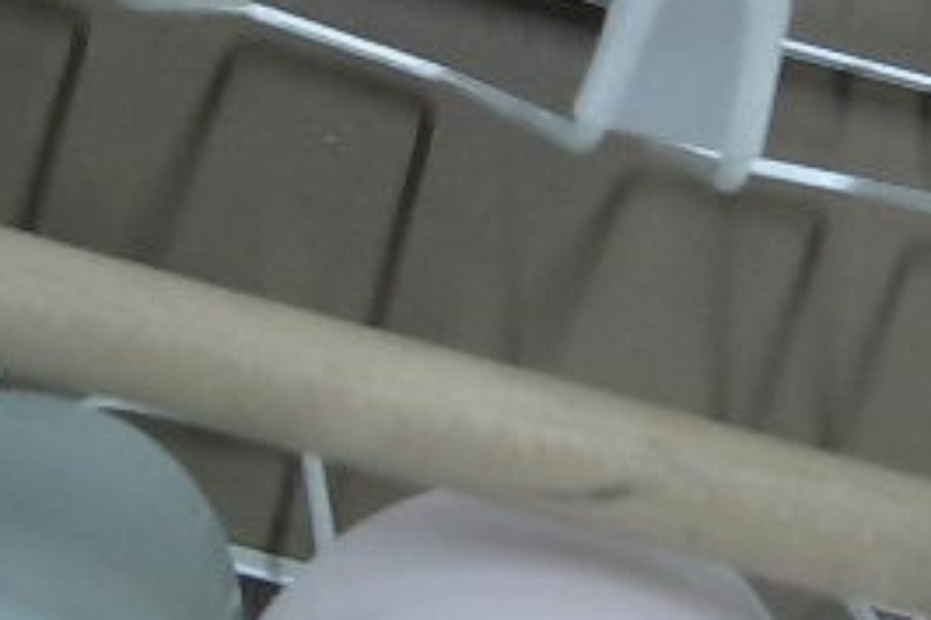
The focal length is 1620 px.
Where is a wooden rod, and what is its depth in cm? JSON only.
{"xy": [71, 320], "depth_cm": 15.5}
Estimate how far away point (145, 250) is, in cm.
32.4
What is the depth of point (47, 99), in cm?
32.4
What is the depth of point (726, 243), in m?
0.331
